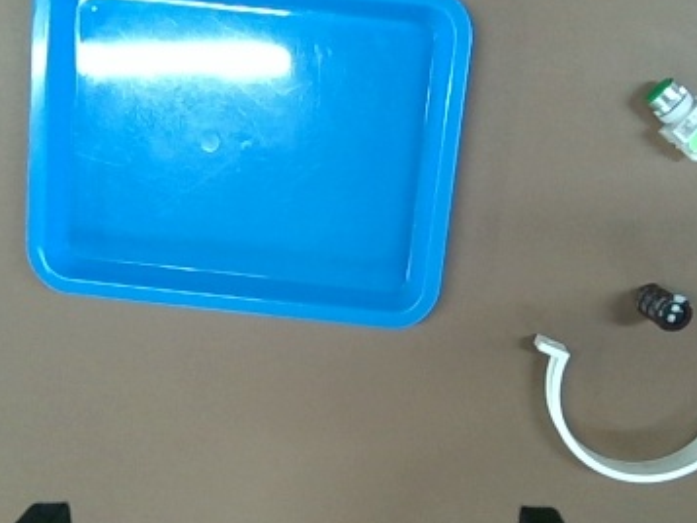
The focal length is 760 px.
Prompt: Could you check if the point at (84, 51) is closer to the camera than 0.31 m?
Response: No

Prompt: distance camera the point at (112, 65)
Response: It's 0.600 m away.

Prompt: From this vantage point, how far off is the point at (651, 90)?
Response: It's about 0.596 m away.

Prompt: how far away is the point at (678, 139) from the point at (112, 65)
Response: 0.445 m or so.

